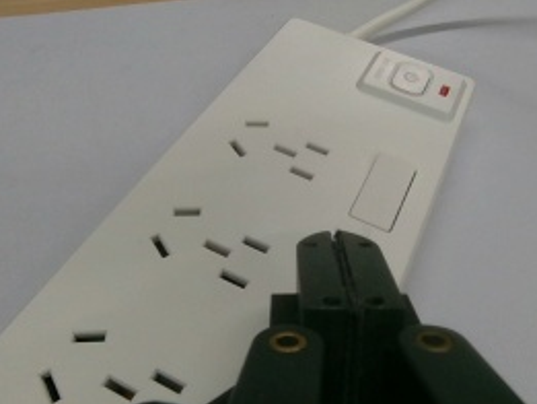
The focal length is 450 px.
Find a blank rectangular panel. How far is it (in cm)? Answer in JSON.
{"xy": [381, 188], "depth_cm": 14.5}
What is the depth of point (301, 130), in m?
0.157
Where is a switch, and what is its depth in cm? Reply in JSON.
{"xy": [408, 77], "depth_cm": 17.4}
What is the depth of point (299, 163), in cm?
14.9
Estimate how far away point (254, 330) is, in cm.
11.5
